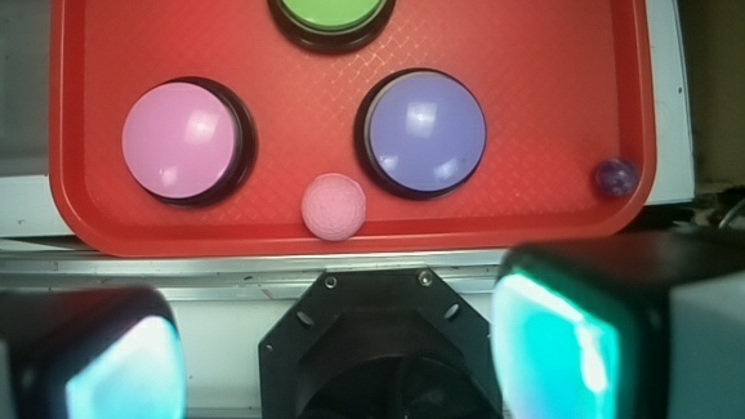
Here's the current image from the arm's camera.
> 0.58 in: is the small purple marble at (612, 178) wider than that?
(1) No
(2) Yes
(2)
> From this photo, how wide is the pink dimpled ball at (333, 205)?
(1) 2.6 in
(2) 0.6 in
(3) 1.0 in
(4) 1.6 in
(4)
> I'm curious how wide the blue-lilac button at (420, 132) is.
(1) 6.2 in
(2) 1.4 in
(3) 3.0 in
(3)
> what is distance between the blue-lilac button at (420, 132) and the pink dimpled ball at (333, 205)
(1) 4.4 in
(2) 2.7 in
(2)
> distance from the red tray at (530, 35) to the pink button at (182, 139)?
(1) 9.5 in
(2) 4.4 in
(3) 45.3 in
(4) 20.8 in
(1)
